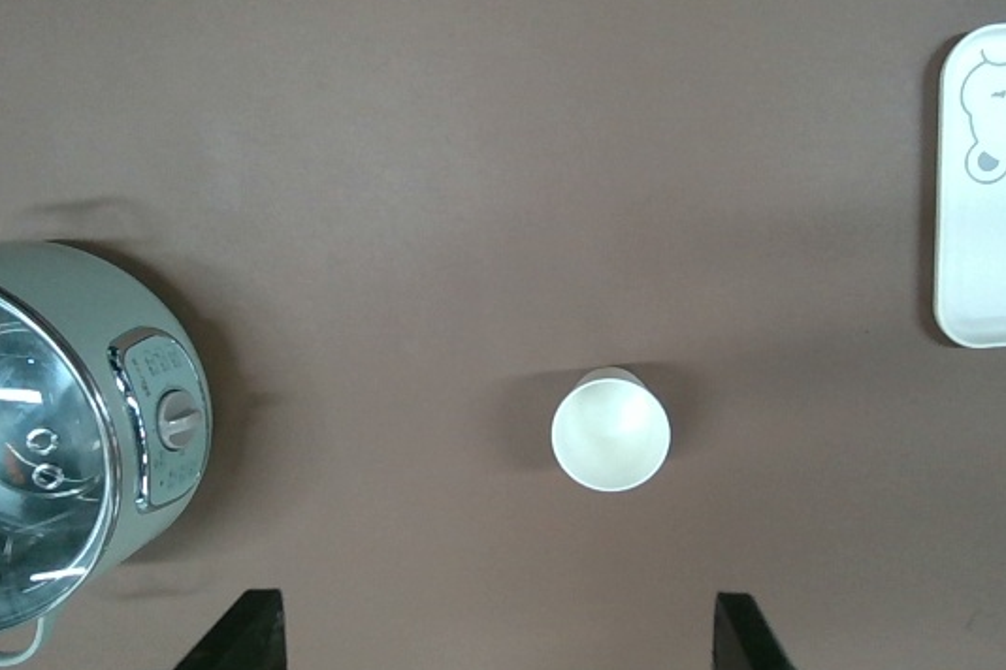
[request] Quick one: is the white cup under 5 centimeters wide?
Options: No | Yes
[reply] No
